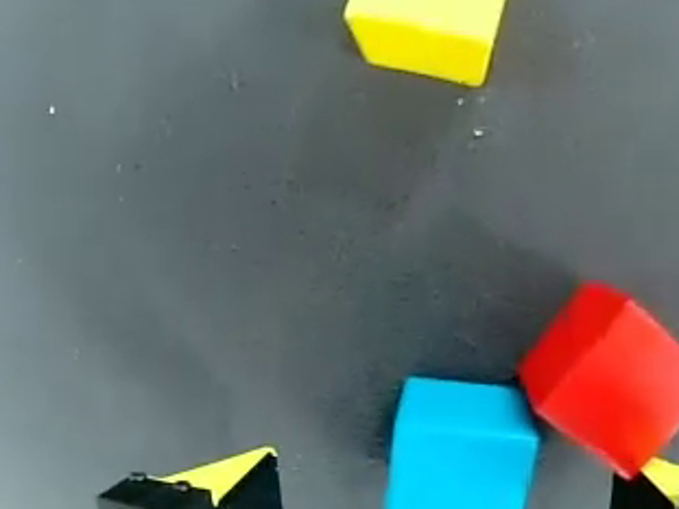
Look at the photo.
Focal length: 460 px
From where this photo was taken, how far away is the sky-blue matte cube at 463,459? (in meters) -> roughly 0.084m
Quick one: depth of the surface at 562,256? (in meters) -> roughly 0.104m
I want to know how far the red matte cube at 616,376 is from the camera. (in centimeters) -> roughly 7.6cm
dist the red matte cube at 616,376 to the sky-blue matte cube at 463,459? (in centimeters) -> roughly 3.6cm
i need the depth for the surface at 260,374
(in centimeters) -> roughly 12.5cm
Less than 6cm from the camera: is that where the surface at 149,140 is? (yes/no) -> no
